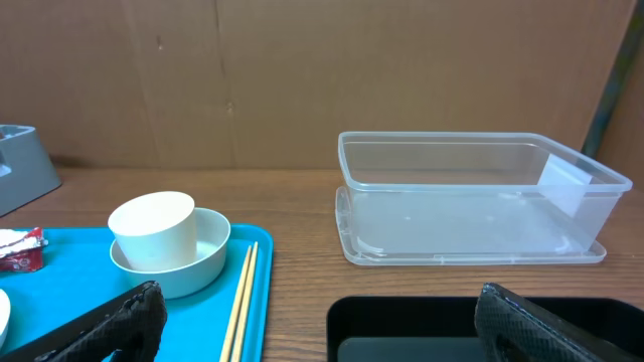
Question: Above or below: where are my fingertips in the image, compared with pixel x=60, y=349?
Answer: Above.

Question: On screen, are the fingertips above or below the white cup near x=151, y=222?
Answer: Below.

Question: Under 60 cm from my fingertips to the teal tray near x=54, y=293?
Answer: Yes.

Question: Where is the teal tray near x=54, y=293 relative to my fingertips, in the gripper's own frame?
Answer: 28 cm left, 18 cm down and 19 cm forward.

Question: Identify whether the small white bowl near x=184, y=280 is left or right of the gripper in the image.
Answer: Left.

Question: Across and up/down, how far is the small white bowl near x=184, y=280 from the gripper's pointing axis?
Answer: 13 cm left and 15 cm down.

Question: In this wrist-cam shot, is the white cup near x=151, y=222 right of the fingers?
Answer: No.

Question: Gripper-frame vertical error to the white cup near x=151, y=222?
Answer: 10 cm down.

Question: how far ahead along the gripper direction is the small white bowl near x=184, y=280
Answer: 18 cm.

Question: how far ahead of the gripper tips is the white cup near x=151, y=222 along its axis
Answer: 19 cm.

